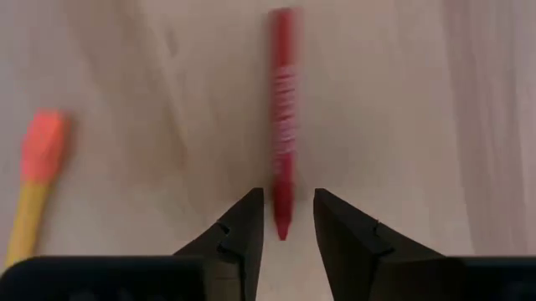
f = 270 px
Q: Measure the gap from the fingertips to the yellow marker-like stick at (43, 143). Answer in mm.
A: 93 mm.
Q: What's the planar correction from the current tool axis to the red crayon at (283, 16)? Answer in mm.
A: Left 4 mm and up 67 mm.
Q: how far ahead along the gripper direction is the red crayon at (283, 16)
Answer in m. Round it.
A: 0.01 m.
